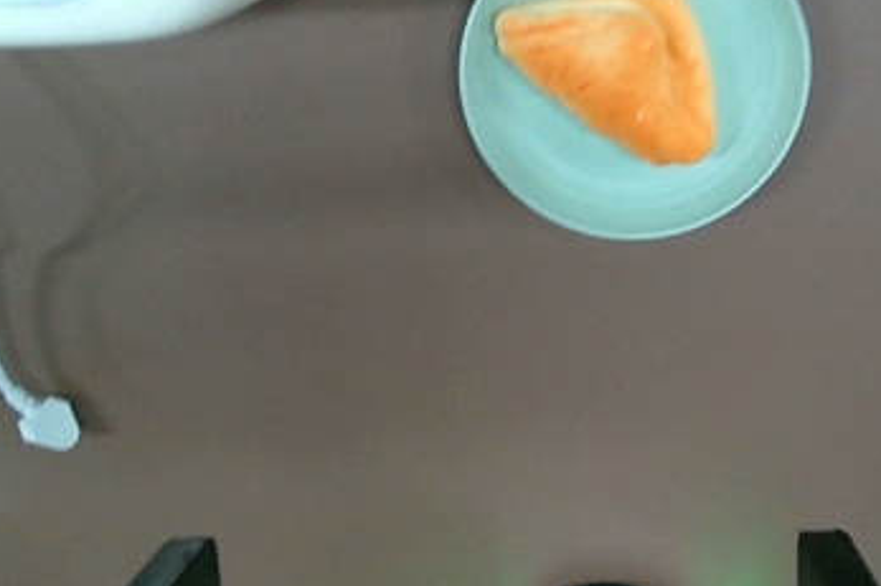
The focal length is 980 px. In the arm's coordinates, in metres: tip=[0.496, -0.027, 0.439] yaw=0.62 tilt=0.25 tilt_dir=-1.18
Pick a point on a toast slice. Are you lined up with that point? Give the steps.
Toast slice: at (615, 49)
Spot straight below the gripper: (604, 20)
Offset right in the image ~ 0.006 m
Offset up in the image ~ -0.015 m
Image right, in the arm's axes = (cos(yaw), sin(yaw)) = (cos(0.62), sin(0.62)) = (0.814, 0.581)
Image up, in the arm's axes = (-sin(yaw), cos(yaw)) = (-0.581, 0.814)
Move = offset right * image right + offset up * image up = 0.006 * (0.814, 0.581) + (-0.015) * (-0.581, 0.814) = (0.014, -0.009) m
New position = tip + move = (0.496, -0.027) + (0.014, -0.009) = (0.510, -0.036) m
Length of the move = sqrt(0.014**2 + (-0.009)**2) = 0.017 m
Lined up (within 0.02 m)? 0.017 < 0.02, so yes
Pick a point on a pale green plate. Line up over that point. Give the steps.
Pale green plate: at (554, 163)
Spot straight below the gripper: (604, 20)
Offset right in the image ~ -0.032 m
Offset up in the image ~ -0.094 m
Image right, in the arm's axes = (cos(yaw), sin(yaw)) = (cos(0.62), sin(0.62)) = (0.814, 0.581)
Image up, in the arm's axes = (-sin(yaw), cos(yaw)) = (-0.581, 0.814)
Move = offset right * image right + offset up * image up = -0.032 * (0.814, 0.581) + (-0.094) * (-0.581, 0.814) = (0.029, -0.095) m
New position = tip + move = (0.496, -0.027) + (0.029, -0.095) = (0.525, -0.122) m
Length of the move = sqrt(0.029**2 + (-0.095)**2) = 0.099 m
Lined up before moving (within 0.02 m)? 0.099 >= 0.02, so no
